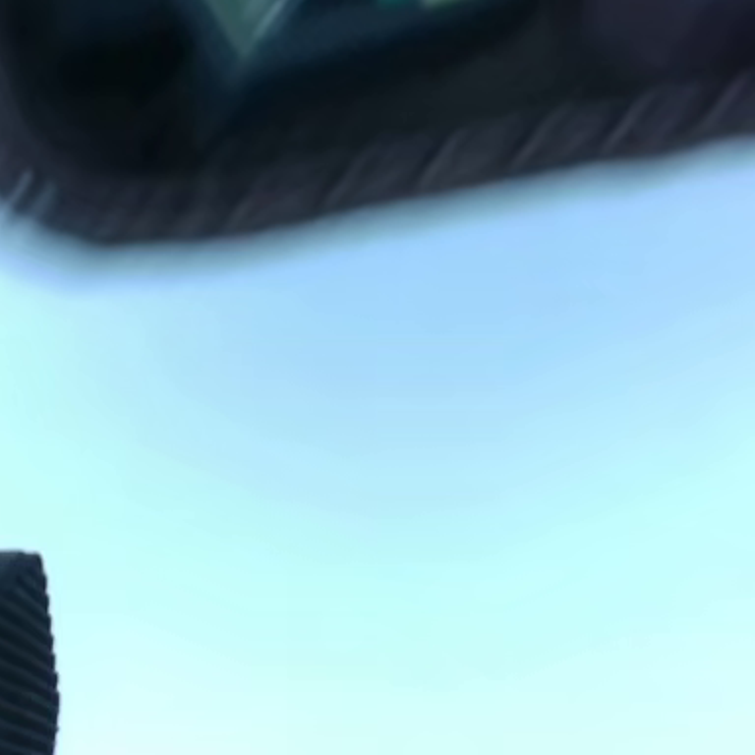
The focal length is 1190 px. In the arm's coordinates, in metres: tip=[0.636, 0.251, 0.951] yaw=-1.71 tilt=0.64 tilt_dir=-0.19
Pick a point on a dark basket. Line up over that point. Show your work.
Dark basket: at (400, 148)
Where the gripper would land: (373, 573)
Error right in the picture ≈ 0.008 m
Error up in the picture ≈ 0.112 m
Picture right, in the arm's axes = (cos(yaw), sin(yaw)) = (cos(-1.71), sin(-1.71)) = (-0.139, -0.990)
Picture up, in the arm's axes = (-sin(yaw), cos(yaw)) = (0.990, -0.139)
Move = error right · picture right + error up · picture up = 0.008 · (-0.139, -0.990) + 0.112 · (0.990, -0.139) = (0.110, -0.023) m
New position = tip + move = (0.636, 0.251) + (0.110, -0.023) = (0.746, 0.228) m
Distance to move = √(0.110² + (-0.023)²) = 0.112 m
Lined up to begin with (within 0.02 m)? 0.112 ≥ 0.02, so no
